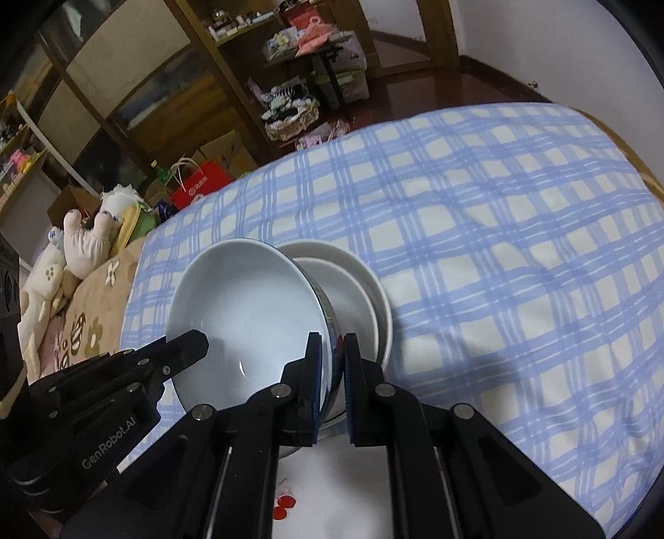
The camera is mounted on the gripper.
<question>What's the camera depth reading for the surface at 163,431? Roughly is fine. Spell it out.</question>
<answer>Twenty-two centimetres.</answer>
<question>Between the surface at 266,235 and the surface at 397,357, which is further from where the shot was taken?</question>
<answer>The surface at 266,235.</answer>
<question>Need to know the nearer one: the surface at 347,65 or the surface at 135,366.</question>
<answer>The surface at 135,366.</answer>
<question>Can you tell me which is farther away, the surface at 508,194 or the surface at 245,234?</question>
<answer>The surface at 245,234.</answer>
<question>Q: distance between the surface at 163,431 and the surface at 266,235? Roughly is fine. Spell it out.</question>
<answer>Twenty-eight centimetres.</answer>
